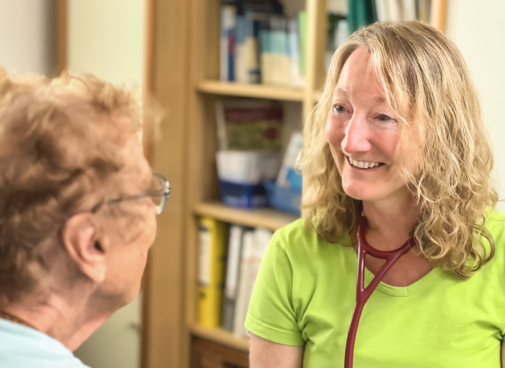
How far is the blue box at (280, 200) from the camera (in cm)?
225.6
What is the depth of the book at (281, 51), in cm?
222.3
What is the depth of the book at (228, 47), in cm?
233.4
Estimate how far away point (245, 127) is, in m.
2.43
